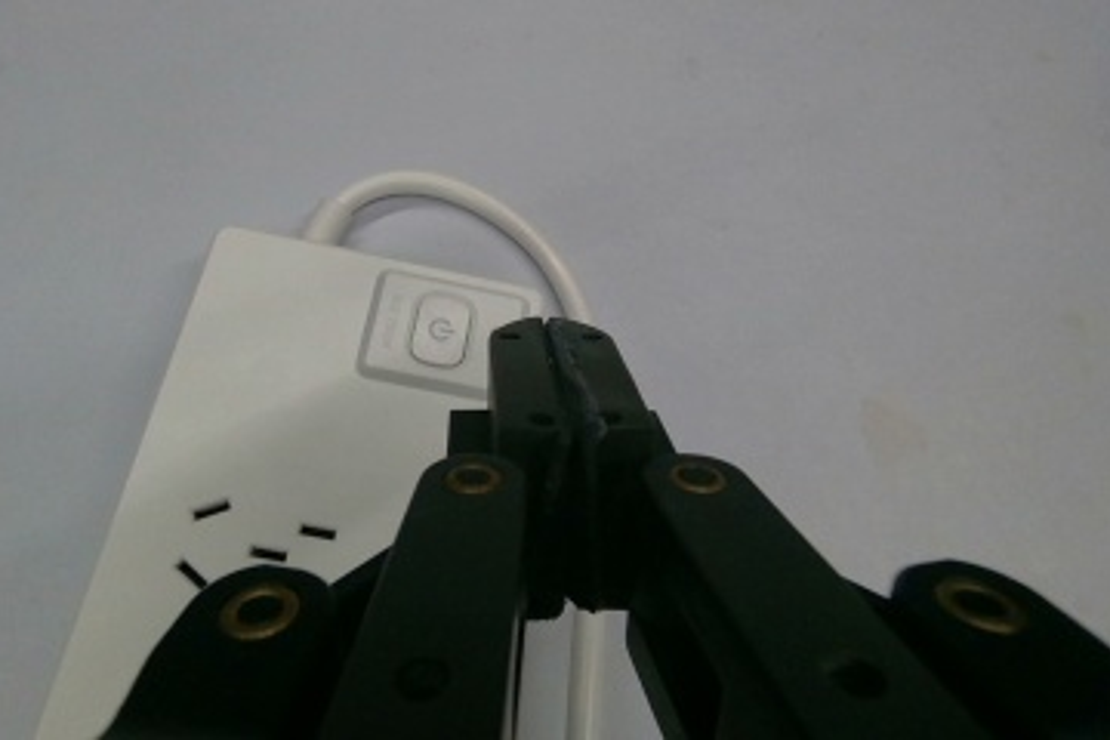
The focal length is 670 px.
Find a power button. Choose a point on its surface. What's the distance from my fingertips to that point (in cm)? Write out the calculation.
Where the fingertips would meet: at (560, 408), depth ≈ 11.2 cm
Power button: at (442, 322), depth ≈ 16.4 cm
Forward = object depth − fingertip depth = 16.4 − 11.2 = 5.2 cm
Right of the fingertips ≈ -2.4 cm
Down from the fingertips ≈ -1.8 cm
Straight-line distance = √(forward² + right² + down²) = √(5.2² + (-2.4)² + (-1.8)²) = 6.0 cm
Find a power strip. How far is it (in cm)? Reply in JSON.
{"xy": [328, 356], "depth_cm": 15.9}
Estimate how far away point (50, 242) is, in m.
0.186
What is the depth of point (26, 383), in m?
0.172
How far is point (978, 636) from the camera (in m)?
0.056
